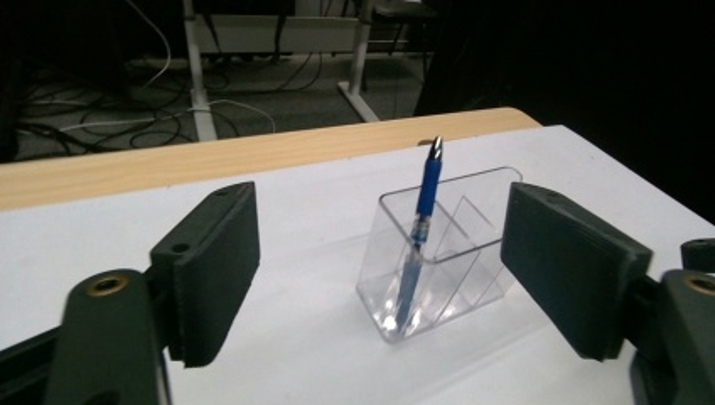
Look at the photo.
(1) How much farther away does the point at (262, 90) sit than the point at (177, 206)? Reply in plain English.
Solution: Around 1433 millimetres, I think.
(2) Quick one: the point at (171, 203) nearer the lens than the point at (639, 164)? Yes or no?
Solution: Yes.
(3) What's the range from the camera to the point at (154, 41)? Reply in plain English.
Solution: About 1736 millimetres from the camera.
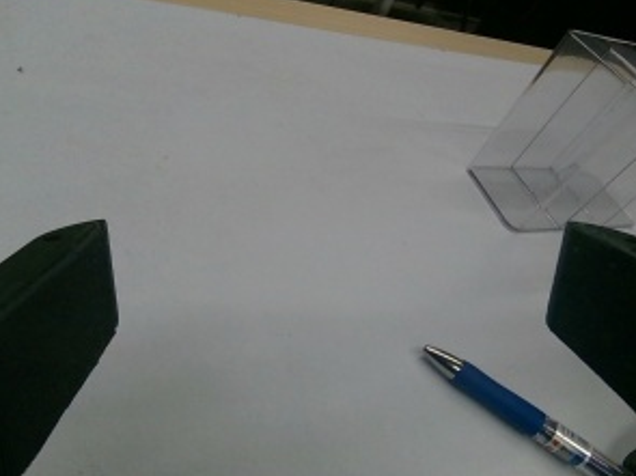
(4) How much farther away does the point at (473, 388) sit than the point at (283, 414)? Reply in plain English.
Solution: Around 30 millimetres, I think.
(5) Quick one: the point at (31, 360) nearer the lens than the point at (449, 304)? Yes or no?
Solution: Yes.
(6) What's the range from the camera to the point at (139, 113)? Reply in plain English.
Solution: About 253 millimetres from the camera.
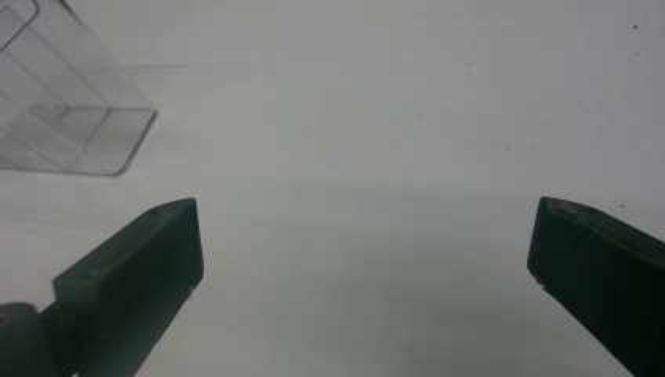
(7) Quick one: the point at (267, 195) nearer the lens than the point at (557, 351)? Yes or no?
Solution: No.
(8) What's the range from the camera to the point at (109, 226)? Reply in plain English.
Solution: About 200 millimetres from the camera.
